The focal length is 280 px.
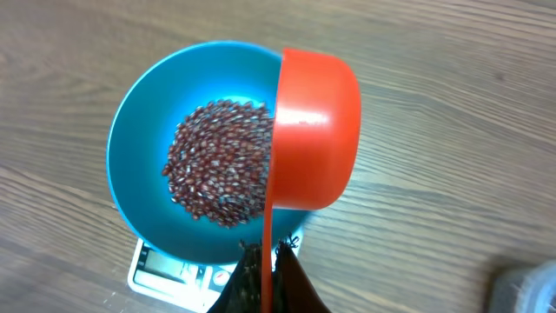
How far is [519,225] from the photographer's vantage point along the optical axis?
0.939ft

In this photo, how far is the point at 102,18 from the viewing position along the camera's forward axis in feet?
1.113

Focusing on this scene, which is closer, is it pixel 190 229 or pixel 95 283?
pixel 190 229

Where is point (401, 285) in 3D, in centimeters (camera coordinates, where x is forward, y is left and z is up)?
(28.0, -12.6, -13.0)

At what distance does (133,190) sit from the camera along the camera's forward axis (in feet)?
0.711

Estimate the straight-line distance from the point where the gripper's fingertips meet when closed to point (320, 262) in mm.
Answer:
210

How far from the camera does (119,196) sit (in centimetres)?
20.2

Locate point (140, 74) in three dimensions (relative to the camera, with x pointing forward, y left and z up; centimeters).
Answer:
(32.6, 15.7, 9.4)

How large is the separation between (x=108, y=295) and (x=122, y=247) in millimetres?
48

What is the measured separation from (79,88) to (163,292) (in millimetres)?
248

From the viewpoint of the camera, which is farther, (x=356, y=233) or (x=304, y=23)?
(x=304, y=23)

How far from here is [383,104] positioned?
1.022ft

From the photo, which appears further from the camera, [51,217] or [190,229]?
[51,217]

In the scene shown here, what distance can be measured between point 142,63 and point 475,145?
38.4 centimetres

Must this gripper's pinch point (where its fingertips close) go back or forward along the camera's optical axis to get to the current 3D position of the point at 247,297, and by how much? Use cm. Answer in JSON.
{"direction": "back", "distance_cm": 3.5}

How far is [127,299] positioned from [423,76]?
0.397m

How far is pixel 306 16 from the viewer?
332 millimetres

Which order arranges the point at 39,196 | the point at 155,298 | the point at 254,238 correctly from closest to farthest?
the point at 254,238, the point at 155,298, the point at 39,196

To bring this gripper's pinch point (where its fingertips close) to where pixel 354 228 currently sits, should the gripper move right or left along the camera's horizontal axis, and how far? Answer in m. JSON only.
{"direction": "right", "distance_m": 0.082}

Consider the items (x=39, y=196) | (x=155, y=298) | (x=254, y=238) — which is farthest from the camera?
(x=39, y=196)

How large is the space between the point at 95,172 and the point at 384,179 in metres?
0.312

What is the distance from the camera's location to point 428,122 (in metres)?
0.307

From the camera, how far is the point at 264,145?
0.839 feet

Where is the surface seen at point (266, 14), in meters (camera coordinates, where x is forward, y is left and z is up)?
(0.334, 0.011, 0.167)

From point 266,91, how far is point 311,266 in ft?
0.585

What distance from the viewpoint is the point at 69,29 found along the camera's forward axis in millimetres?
338

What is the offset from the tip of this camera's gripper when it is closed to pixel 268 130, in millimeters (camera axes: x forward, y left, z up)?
(163, 6, 57)
